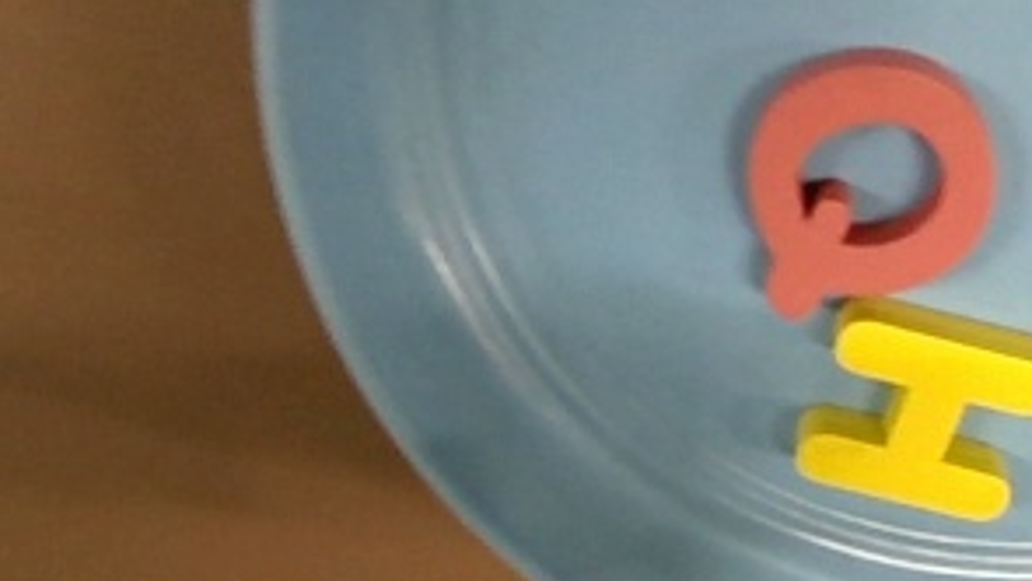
(1) I'd like the distance from the camera to the red letter. (Unit: inches) Just the number.
Solution: 6.8
(2) Find the true width of the red letter. (Unit: inches) Just the number.
Solution: 1.3
